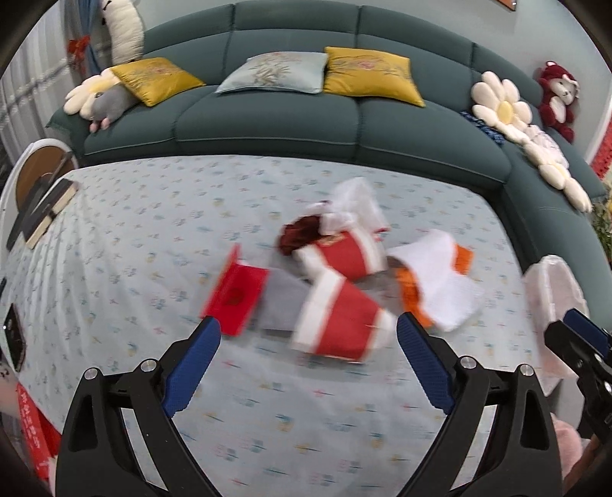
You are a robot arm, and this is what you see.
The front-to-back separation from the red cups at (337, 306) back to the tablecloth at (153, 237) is 93 mm.
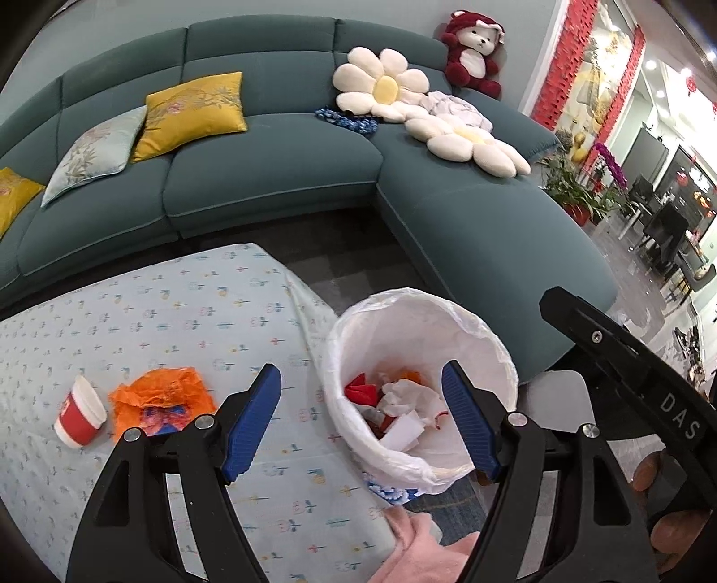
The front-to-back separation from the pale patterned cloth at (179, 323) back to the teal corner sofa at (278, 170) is 400 mm.
